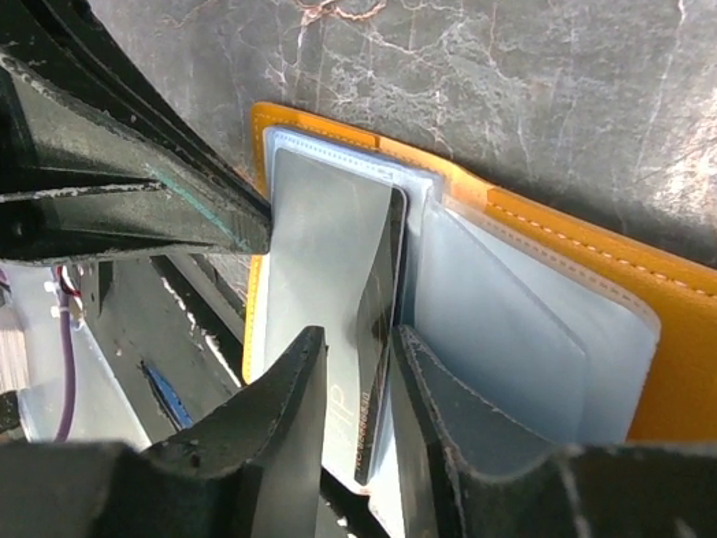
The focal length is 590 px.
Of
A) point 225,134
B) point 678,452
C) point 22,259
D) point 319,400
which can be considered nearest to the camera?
point 678,452

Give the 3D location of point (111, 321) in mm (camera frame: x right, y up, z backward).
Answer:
(-149, -31, -357)

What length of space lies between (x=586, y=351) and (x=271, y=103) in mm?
125

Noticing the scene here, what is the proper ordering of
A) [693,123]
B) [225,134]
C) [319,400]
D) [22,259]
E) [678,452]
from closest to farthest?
1. [678,452]
2. [693,123]
3. [319,400]
4. [22,259]
5. [225,134]

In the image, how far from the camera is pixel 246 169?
207 mm

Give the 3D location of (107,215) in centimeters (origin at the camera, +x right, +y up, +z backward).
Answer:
(-7.5, 1.6, -17.7)

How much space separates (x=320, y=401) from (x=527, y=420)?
0.140 ft

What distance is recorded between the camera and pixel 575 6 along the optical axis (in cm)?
10.4

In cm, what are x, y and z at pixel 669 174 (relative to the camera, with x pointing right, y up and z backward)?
(5.1, 1.6, -9.6)

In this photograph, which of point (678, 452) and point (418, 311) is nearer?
point (678, 452)

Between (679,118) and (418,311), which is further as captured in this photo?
(418,311)

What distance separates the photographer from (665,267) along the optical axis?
0.094m

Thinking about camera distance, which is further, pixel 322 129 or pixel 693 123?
pixel 322 129

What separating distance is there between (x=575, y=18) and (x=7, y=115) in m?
0.145

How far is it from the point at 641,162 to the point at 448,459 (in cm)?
6.4

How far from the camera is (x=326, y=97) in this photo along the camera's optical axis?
164mm

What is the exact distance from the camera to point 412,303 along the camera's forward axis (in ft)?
0.459

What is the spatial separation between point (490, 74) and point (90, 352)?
1.252 ft

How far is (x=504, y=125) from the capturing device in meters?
0.120

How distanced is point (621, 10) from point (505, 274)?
0.165 feet

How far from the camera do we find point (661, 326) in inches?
3.81

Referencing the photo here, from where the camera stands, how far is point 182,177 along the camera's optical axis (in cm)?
16.5

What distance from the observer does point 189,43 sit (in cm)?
22.4
